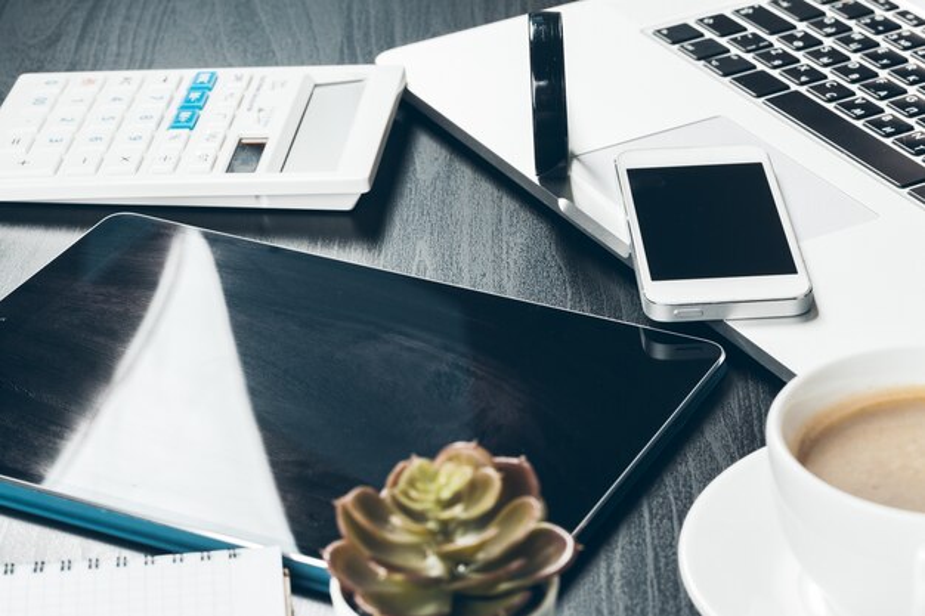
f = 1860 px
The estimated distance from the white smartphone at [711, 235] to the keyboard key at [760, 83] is 16 centimeters.
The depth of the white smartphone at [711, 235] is 78 centimeters.
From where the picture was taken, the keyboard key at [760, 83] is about 91 centimeters away.
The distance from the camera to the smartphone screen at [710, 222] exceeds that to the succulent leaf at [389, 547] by 24 centimeters.
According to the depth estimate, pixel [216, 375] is 74 centimeters from the camera.
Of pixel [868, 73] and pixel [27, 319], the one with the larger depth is pixel [868, 73].
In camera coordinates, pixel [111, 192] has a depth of 86 centimeters.
